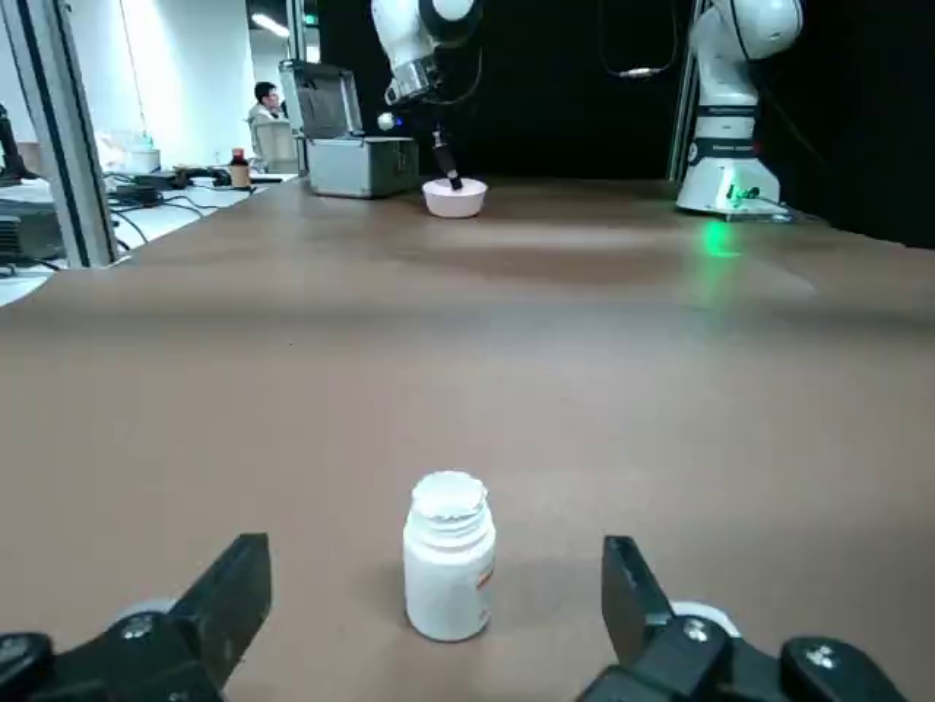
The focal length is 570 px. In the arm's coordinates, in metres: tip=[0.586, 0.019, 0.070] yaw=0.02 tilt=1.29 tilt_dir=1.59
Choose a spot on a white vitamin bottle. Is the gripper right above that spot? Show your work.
White vitamin bottle: at (449, 534)
Going straight down, the gripper lands: below the picture
Offset right in the picture ≈ 0.001 m
Offset up in the picture ≈ 0.031 m
Picture right, in the arm's axes = (cos(yaw), sin(yaw)) = (cos(0.02), sin(0.02)) = (1.000, 0.020)
Picture up, in the arm's axes = (-sin(yaw), cos(yaw)) = (-0.020, 1.000)
Move = offset right × picture right + offset up × picture up = 0.001 × (1.000, 0.020) + 0.031 × (-0.020, 1.000) = (0.000, 0.031) m
Target = tip + move = (0.586, 0.019) + (0.000, 0.031) = (0.586, 0.050) m
Distance to move = √(0.000² + 0.031²) = 0.031 m
Lined up (within 0.02 m)? 0.031 ≥ 0.02, so no
